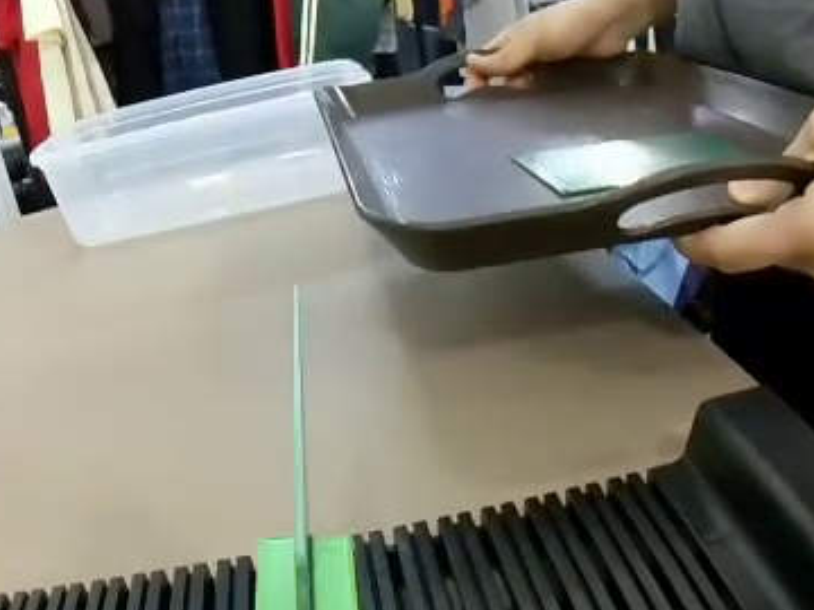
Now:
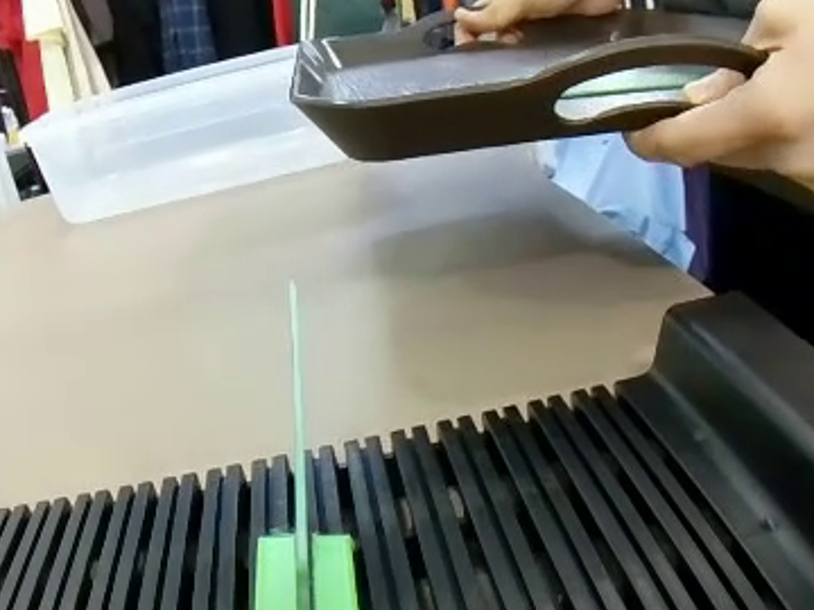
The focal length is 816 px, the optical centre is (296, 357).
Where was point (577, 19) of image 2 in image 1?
[586, 61]
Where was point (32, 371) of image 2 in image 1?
[62, 420]
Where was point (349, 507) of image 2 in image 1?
[401, 588]
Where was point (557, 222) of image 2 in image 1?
[576, 274]
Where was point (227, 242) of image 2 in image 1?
[246, 279]
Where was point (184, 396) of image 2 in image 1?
[222, 459]
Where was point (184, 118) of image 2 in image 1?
[198, 145]
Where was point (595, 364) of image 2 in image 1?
[624, 442]
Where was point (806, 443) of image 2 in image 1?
out of view
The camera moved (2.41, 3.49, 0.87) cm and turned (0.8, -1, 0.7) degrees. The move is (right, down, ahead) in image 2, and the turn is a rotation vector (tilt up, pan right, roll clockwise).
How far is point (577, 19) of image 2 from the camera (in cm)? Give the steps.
In image 1: (586, 61)
Lens distortion: too large to triangulate
Depth by eye ≈ 60.1 cm
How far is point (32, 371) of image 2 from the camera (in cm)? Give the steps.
In image 1: (62, 420)
Lens distortion: too large to triangulate
Depth by eye ≈ 44.0 cm
